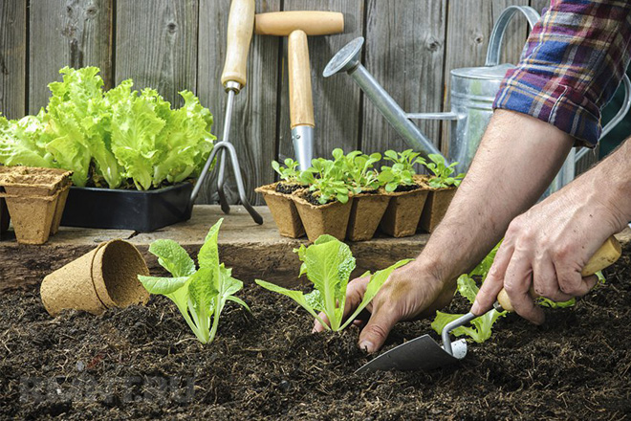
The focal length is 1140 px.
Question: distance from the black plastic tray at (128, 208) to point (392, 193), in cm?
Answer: Approximately 30.8 centimeters

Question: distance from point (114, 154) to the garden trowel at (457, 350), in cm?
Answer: Approximately 48.6 centimeters

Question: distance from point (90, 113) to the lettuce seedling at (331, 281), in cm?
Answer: Approximately 40.3 centimeters

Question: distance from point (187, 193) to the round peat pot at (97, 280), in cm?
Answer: Approximately 28.5 centimeters

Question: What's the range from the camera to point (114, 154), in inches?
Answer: Approximately 51.6 inches

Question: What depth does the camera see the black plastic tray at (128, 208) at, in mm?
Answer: Approximately 1332 millimeters

